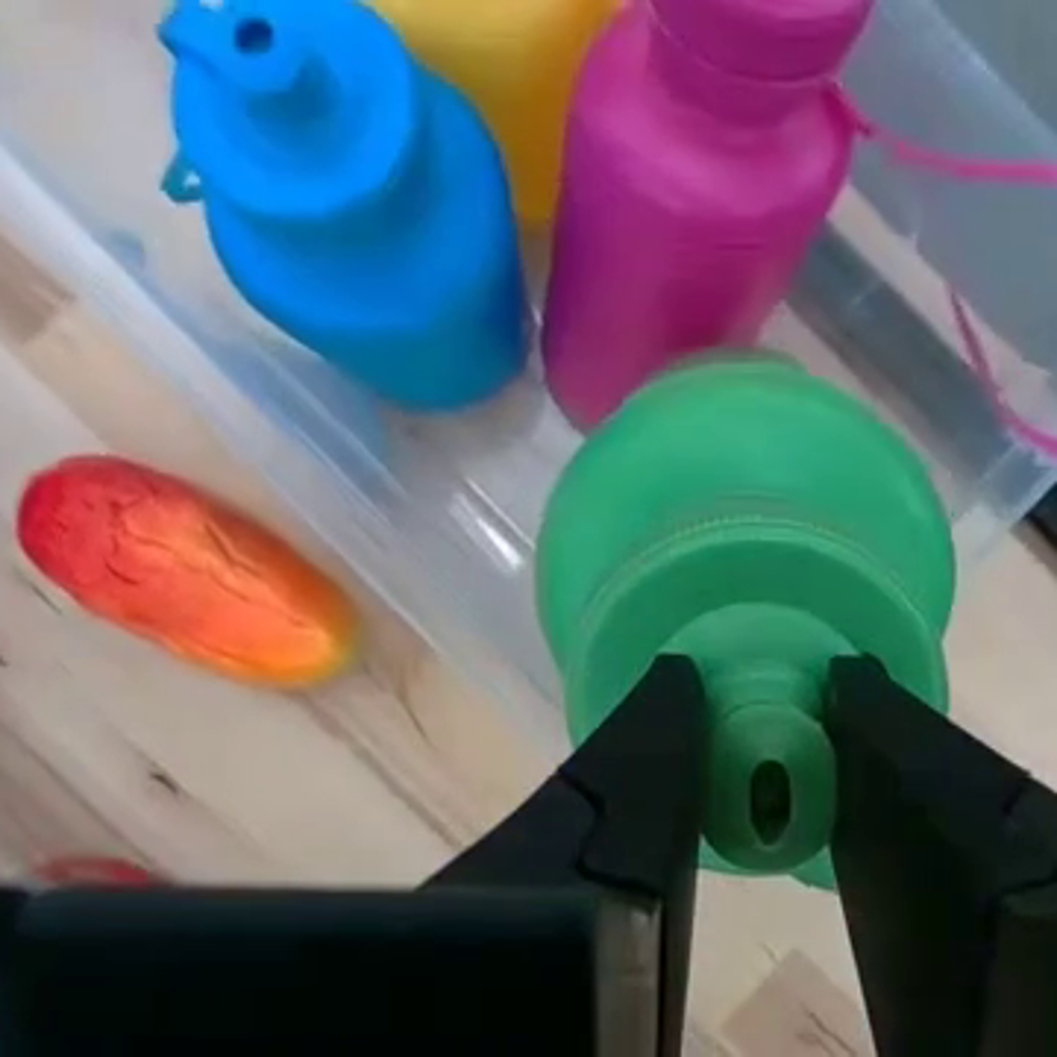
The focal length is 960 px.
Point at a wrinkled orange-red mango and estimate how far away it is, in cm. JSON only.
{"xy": [162, 559], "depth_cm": 30.0}
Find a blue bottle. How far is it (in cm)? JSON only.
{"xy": [339, 165], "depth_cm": 18.1}
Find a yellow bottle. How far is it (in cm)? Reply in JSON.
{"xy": [503, 45], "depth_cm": 23.4}
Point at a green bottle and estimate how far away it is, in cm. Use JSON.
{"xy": [744, 538], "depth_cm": 11.8}
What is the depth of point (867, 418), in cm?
16.0
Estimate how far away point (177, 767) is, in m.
0.349
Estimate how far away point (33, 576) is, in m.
0.347
